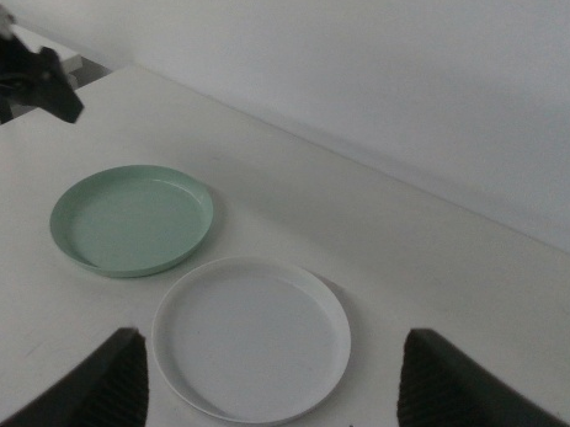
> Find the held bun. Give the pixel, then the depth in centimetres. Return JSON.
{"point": null, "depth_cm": null}
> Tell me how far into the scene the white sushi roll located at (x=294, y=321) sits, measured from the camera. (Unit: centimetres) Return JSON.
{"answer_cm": null}
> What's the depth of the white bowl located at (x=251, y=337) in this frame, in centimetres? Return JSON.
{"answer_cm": 53.9}
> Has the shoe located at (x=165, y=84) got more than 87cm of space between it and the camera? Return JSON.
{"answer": null}
